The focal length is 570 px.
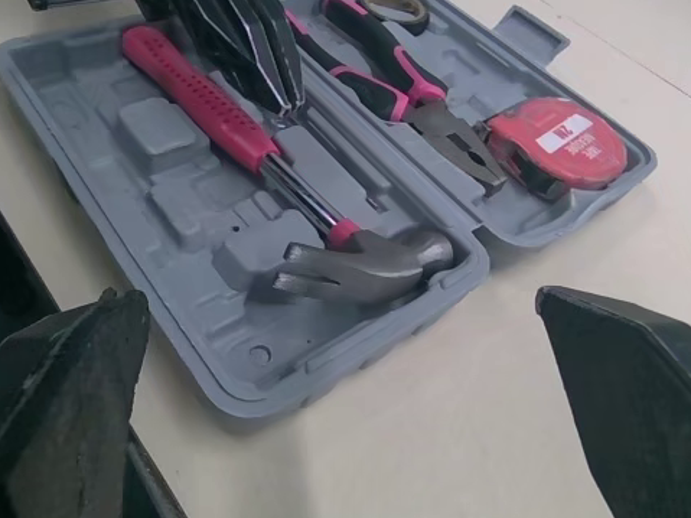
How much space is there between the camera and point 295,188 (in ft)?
0.747

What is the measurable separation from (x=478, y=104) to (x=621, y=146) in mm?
71

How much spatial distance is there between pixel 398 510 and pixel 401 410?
32mm

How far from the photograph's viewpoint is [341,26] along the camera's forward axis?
0.317 metres

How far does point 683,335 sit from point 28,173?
22.5cm

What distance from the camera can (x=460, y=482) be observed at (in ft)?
0.610

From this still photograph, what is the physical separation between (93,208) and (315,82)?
12.2cm

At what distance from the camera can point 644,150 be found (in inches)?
11.32

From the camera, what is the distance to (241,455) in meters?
0.173

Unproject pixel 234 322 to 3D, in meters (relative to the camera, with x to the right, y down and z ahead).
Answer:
(-0.038, 0.022, 0.193)

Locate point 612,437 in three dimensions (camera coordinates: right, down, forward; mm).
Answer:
(37, 25, 82)

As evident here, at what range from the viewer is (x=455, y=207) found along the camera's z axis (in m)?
0.240

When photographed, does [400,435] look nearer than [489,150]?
Yes

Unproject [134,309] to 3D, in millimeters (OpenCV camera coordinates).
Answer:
(-36, 9, 95)

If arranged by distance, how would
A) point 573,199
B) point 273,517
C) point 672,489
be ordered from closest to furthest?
point 672,489 → point 273,517 → point 573,199

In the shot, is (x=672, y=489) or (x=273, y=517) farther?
(x=273, y=517)

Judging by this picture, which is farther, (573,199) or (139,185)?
(573,199)

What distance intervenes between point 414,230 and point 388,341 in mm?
60

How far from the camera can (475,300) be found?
23.2cm

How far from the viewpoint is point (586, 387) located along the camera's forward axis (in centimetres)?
8.9

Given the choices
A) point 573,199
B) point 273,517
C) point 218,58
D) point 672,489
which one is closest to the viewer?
point 672,489

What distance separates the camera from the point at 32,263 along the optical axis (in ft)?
0.639
